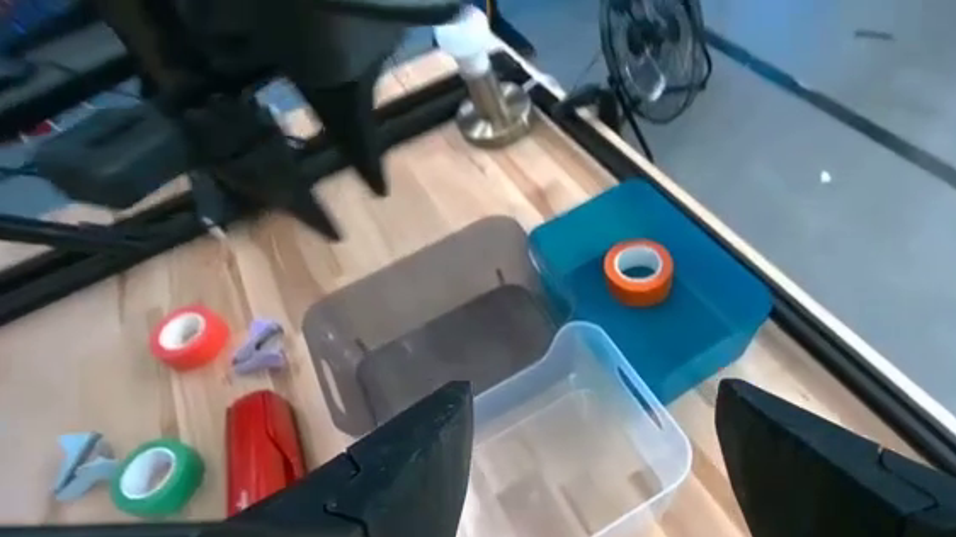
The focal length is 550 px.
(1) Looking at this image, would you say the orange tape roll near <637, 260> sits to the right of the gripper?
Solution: yes
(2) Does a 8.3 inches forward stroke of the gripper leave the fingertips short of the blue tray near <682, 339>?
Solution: yes
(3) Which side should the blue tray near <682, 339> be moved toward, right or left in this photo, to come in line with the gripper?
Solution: left
